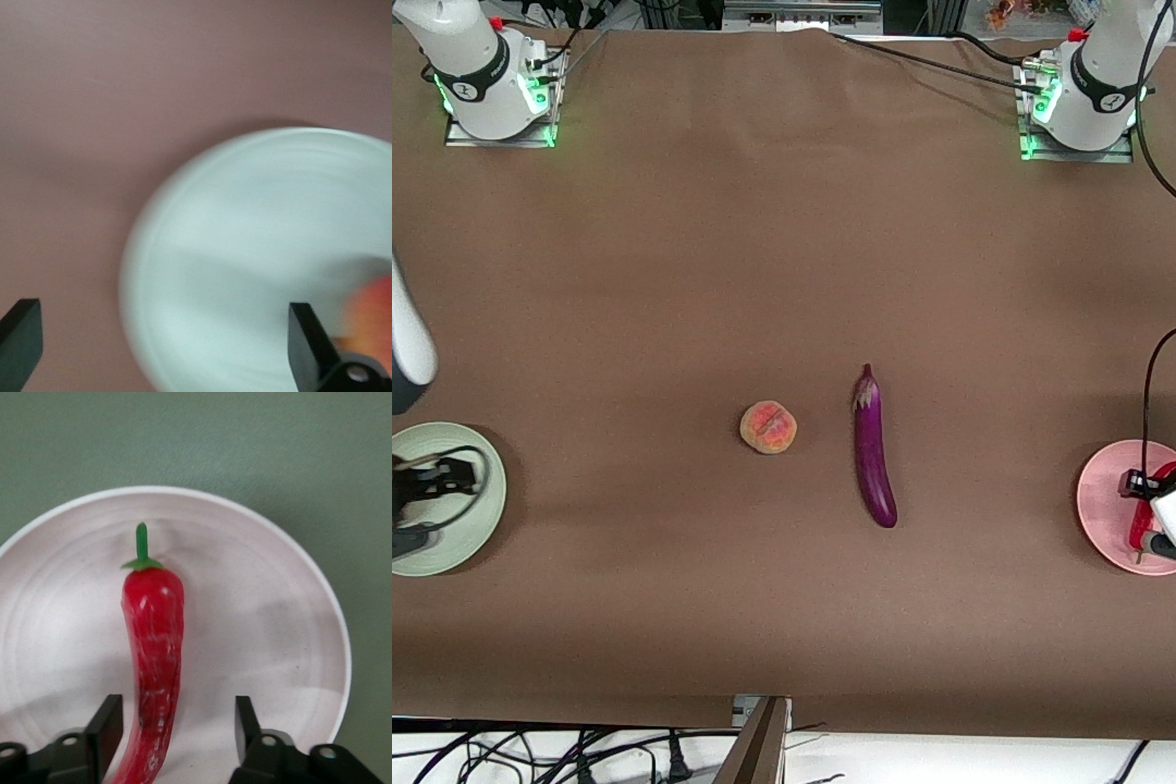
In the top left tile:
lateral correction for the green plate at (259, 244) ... right
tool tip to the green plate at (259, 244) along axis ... 12.4 cm
